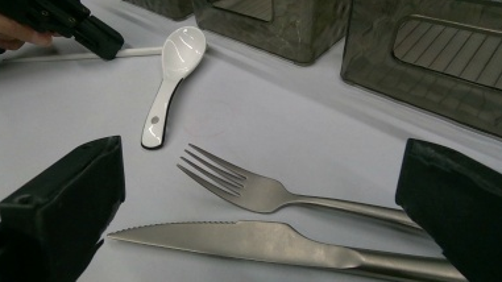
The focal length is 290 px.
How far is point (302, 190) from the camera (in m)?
0.16
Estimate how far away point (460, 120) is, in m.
0.18
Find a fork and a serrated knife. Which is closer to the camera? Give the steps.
Fork: at (251, 190), depth ~ 16.5 cm
Serrated knife: at (266, 241), depth ~ 14.2 cm
Compare the depths: 14.2 < 16.5
Closer to the camera: serrated knife
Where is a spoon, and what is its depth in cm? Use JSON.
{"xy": [185, 45], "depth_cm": 26.6}
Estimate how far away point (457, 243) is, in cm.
6.8
